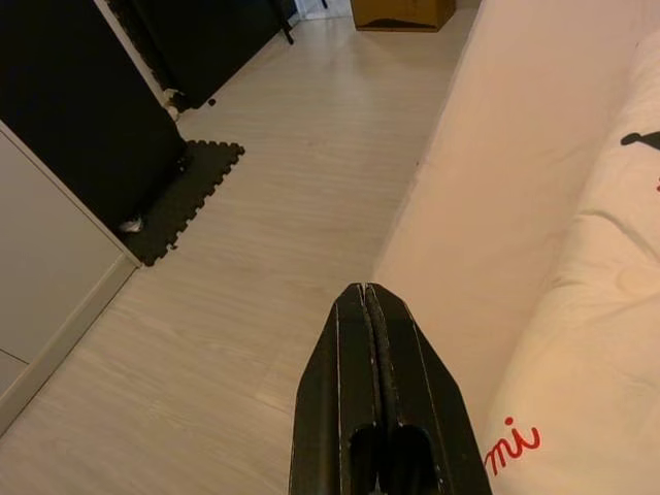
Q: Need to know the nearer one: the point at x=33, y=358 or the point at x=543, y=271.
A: point at x=543, y=271
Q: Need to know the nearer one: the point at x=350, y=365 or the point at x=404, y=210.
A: point at x=350, y=365
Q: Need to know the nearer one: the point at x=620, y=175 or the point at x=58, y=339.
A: point at x=620, y=175
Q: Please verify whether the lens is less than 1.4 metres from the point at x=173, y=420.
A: yes
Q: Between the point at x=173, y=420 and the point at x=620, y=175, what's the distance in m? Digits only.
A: 0.98
